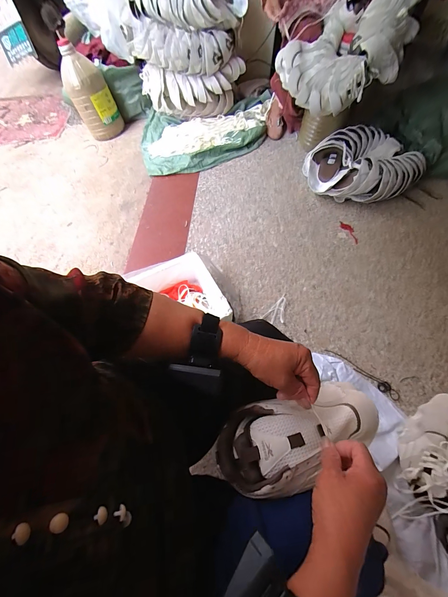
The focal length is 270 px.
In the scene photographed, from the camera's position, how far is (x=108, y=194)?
129.9cm

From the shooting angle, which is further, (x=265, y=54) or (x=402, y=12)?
(x=265, y=54)

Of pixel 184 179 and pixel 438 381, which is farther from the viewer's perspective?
pixel 184 179

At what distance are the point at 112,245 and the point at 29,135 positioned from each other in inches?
51.77

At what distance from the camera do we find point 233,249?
42.27 inches

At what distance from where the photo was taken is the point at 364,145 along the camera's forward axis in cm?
112.1

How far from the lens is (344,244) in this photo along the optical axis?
3.502 ft

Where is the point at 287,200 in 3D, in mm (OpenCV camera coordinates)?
(281, -432, 1186)

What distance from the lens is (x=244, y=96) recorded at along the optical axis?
1419 millimetres

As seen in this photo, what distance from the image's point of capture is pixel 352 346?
877 millimetres

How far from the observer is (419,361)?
0.85m

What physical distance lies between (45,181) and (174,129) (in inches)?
29.16

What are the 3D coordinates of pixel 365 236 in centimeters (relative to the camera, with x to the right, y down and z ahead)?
(57.4, -25.0, 108.8)

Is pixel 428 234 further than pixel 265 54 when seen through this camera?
No

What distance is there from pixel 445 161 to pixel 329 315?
947 mm

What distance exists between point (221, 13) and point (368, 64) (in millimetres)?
648

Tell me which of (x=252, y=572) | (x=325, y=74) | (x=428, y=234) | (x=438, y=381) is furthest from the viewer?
(x=428, y=234)

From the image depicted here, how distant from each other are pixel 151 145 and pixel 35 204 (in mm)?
661

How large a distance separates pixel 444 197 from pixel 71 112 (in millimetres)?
2264

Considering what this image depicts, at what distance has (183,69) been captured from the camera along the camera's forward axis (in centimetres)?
121.6

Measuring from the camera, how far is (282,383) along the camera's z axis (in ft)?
1.10

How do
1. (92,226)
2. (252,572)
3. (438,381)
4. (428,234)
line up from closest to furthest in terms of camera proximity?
1. (252,572)
2. (438,381)
3. (428,234)
4. (92,226)

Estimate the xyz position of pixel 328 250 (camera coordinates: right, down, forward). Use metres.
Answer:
(0.412, -0.189, 1.056)
